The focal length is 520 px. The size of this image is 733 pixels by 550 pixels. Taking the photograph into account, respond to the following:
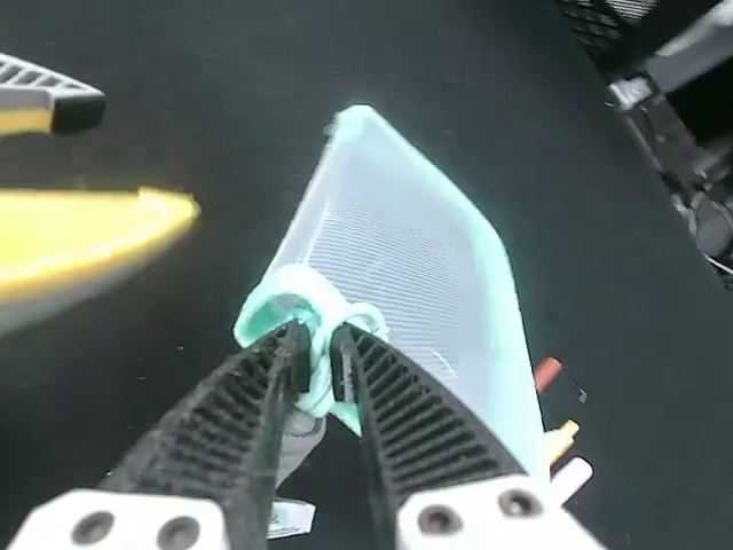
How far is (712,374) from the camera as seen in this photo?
0.371 meters

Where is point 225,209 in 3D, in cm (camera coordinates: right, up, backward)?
(-7.6, 3.3, -29.1)

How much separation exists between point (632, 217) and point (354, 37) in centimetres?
23.7

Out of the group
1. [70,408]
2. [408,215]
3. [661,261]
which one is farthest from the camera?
[661,261]

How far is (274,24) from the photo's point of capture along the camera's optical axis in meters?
0.328

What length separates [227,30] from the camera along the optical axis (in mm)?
317

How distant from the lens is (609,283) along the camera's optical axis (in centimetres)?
36.2

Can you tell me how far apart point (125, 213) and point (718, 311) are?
416mm

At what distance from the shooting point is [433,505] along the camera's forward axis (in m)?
0.076

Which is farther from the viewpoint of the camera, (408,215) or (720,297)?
(720,297)

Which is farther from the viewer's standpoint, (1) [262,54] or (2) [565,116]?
(2) [565,116]

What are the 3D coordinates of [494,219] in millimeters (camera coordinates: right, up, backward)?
(89, 32, -345)

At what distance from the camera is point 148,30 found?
30.1cm

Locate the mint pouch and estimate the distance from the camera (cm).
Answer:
(401, 252), 29.0 cm

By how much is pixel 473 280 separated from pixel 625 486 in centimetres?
16.6

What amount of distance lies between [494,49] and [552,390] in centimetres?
24.2

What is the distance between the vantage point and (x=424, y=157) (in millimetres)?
339

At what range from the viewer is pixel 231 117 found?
0.999 ft
